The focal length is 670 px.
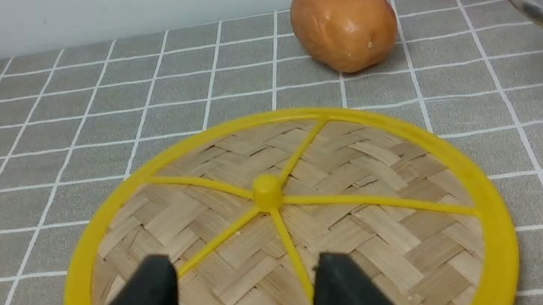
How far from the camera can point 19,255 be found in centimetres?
37.8

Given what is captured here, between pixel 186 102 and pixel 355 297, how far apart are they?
39.2 centimetres

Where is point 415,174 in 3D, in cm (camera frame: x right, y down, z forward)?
(7.1, 1.1, 34.2)

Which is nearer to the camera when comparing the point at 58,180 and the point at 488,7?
the point at 58,180

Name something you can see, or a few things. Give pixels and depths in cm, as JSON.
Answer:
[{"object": "lid", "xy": [346, 187], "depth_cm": 33.0}]

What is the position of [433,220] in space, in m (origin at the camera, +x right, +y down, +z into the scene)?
(0.074, 0.031, 0.316)

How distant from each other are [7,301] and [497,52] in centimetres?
34.0

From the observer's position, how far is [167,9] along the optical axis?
57.8cm

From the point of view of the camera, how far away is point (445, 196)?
1.087 ft

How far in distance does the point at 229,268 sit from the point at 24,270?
5.31 inches

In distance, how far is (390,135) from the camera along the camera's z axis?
0.375m

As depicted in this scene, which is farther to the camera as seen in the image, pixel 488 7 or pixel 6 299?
pixel 488 7

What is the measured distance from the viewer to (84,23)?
58.6 centimetres

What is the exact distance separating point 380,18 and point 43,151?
24.4cm

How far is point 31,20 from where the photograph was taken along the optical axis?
1.908ft

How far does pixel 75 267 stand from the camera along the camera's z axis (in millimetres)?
341

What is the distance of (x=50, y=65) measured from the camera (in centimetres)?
56.5

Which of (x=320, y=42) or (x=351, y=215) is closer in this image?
(x=351, y=215)
